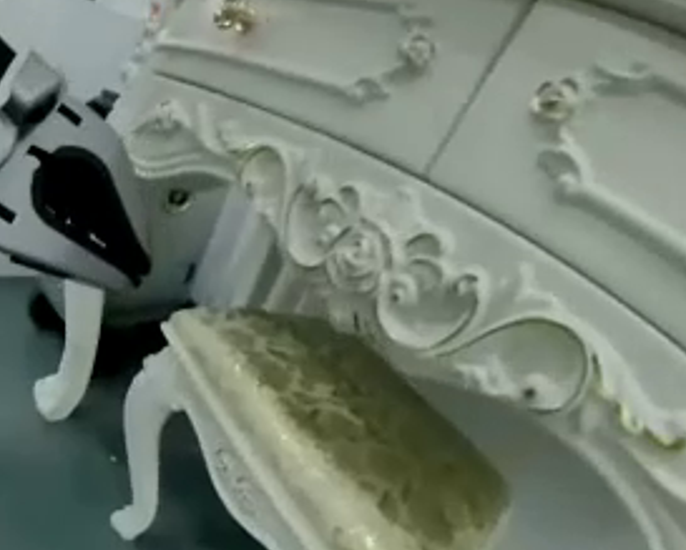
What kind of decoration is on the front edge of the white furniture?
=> Carved flowers and curling scrolls
How far into the scene is the cushion located at x=348, y=443, counting from the camera (cm)?
=> Depth: 26.4 centimeters.
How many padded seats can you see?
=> I can see one padded seat.
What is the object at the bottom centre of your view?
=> It is a stool with a padded seat and curved white legs.
